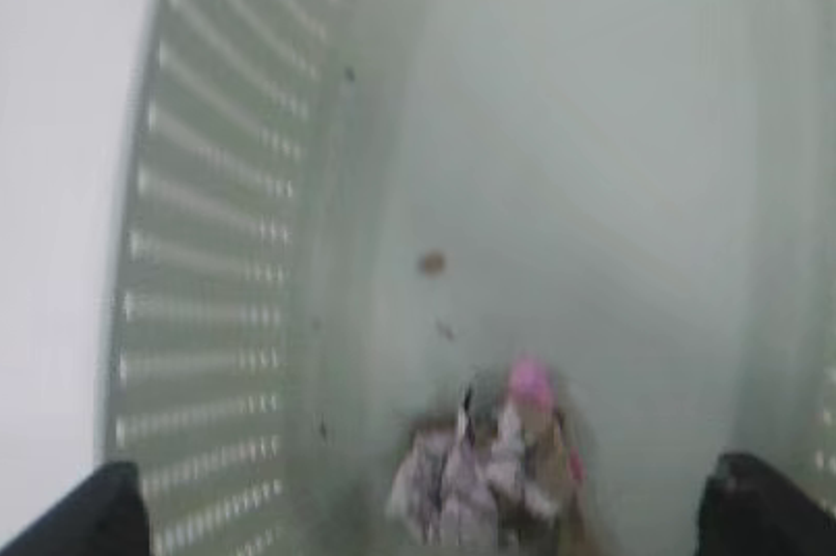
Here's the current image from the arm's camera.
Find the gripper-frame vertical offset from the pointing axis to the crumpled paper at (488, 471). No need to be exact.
down by 7 cm

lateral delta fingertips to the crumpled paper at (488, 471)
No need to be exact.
right by 2 cm

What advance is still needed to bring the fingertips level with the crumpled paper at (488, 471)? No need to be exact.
about 10 cm

